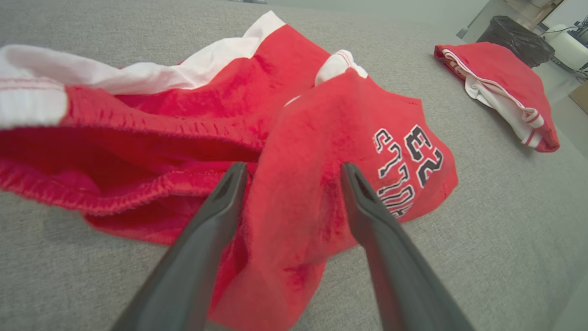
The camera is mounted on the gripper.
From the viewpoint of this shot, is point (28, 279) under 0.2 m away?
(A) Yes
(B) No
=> (A)
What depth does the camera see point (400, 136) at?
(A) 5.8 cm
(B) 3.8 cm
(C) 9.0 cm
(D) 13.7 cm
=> (D)
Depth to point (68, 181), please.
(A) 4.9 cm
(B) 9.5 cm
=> (B)
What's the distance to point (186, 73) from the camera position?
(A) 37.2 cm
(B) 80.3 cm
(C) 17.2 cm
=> (C)
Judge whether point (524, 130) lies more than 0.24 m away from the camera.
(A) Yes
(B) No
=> (A)
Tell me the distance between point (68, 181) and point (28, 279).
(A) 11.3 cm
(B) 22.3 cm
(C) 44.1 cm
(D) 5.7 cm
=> (D)
